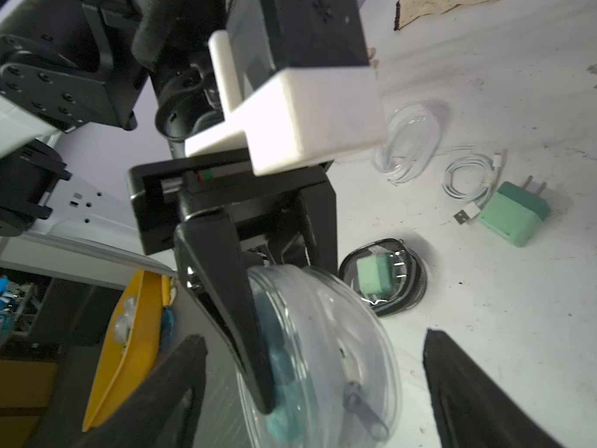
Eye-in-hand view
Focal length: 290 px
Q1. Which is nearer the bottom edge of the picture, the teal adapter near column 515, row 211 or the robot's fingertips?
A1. The robot's fingertips.

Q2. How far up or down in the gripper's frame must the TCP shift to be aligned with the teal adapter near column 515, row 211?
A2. Down 2.3 in.

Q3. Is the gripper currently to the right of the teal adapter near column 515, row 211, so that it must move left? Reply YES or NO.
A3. NO.

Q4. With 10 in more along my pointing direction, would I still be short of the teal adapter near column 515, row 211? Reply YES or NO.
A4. NO.

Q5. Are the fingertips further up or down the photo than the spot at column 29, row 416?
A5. Up.

